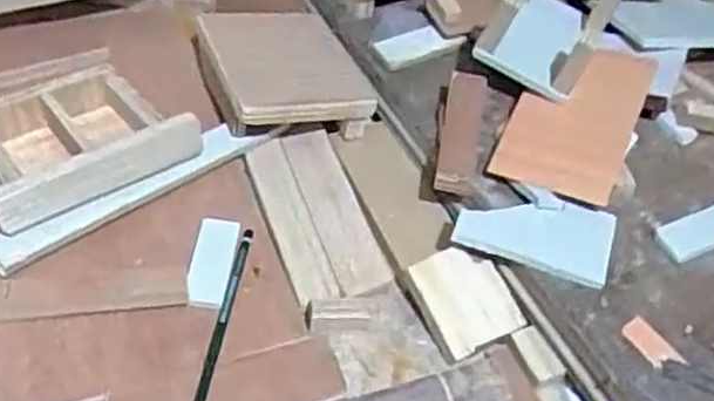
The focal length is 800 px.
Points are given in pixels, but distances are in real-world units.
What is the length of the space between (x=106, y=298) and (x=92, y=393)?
6.9cm

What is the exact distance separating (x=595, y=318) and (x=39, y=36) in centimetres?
57.1

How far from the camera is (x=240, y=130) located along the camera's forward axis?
26.36 inches

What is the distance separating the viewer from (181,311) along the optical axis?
0.583 m

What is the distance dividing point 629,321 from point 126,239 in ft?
1.251

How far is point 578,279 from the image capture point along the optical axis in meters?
0.580

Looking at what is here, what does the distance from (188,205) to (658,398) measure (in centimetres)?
38.0

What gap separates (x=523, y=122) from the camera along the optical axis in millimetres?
676

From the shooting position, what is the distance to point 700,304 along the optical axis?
58.7cm

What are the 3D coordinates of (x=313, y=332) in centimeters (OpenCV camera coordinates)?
(-3.2, 9.7, 59.0)

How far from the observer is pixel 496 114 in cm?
68.7

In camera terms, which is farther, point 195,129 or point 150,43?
point 150,43

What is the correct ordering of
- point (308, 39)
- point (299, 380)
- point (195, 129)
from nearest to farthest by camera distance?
1. point (299, 380)
2. point (195, 129)
3. point (308, 39)

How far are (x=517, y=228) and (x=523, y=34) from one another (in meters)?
0.165

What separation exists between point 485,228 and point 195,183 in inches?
9.50

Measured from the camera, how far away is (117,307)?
0.580 metres

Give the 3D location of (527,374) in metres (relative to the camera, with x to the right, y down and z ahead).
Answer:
(0.125, 0.128, 0.589)

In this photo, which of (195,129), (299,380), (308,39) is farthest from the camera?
(308,39)

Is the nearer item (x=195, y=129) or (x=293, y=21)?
(x=195, y=129)

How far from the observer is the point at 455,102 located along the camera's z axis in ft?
2.226

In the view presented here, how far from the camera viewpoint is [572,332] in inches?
22.32

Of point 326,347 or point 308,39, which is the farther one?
point 308,39

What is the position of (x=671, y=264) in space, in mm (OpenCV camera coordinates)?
(239, 49, 607)
